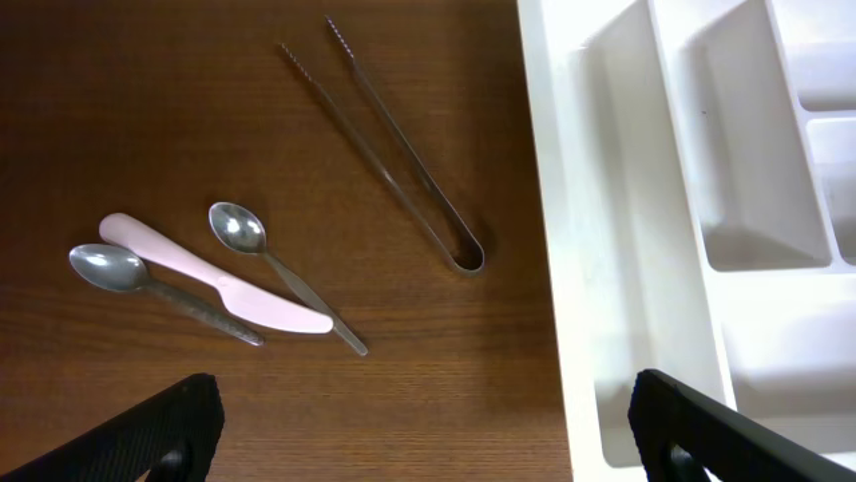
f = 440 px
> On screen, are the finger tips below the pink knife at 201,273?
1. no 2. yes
2
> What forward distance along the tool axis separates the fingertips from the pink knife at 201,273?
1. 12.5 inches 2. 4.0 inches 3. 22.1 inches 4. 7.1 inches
4
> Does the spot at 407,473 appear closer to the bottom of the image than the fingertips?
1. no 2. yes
2
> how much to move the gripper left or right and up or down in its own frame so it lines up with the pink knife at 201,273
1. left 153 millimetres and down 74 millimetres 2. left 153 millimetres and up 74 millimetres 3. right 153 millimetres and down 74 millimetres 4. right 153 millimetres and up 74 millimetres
1
